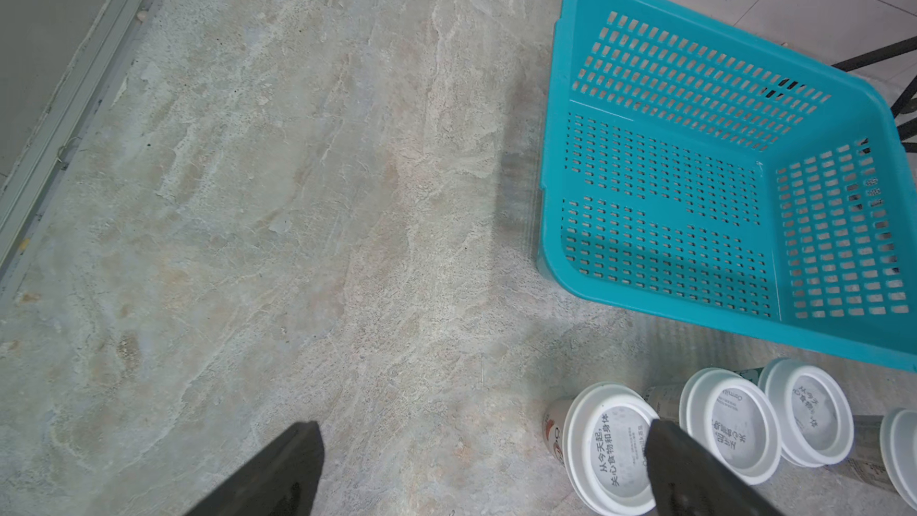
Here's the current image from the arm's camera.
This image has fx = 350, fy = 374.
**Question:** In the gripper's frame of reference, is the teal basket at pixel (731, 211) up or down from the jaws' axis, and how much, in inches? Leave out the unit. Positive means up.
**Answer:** -3

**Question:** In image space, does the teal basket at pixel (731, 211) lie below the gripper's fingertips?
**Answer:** no

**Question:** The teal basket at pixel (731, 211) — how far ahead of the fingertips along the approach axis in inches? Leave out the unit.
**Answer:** 12

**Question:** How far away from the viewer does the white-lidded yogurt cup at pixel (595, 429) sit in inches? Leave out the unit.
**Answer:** 9

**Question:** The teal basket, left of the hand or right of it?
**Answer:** right

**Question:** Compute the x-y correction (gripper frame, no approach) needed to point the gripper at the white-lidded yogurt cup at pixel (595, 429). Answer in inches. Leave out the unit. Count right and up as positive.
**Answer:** (3, -5)

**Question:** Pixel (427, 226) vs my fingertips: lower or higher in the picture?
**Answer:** higher

